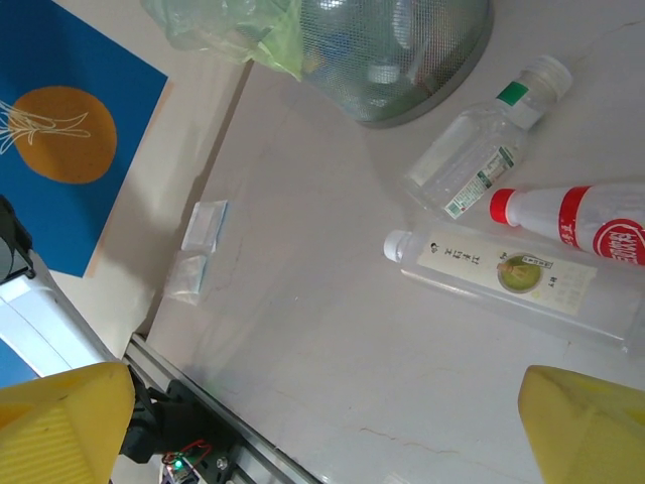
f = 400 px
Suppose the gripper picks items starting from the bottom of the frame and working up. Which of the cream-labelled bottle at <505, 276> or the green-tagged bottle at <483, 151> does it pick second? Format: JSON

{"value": "the green-tagged bottle"}

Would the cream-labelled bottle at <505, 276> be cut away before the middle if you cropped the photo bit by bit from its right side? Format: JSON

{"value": "yes"}

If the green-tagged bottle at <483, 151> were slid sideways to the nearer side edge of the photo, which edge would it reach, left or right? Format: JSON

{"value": "right"}

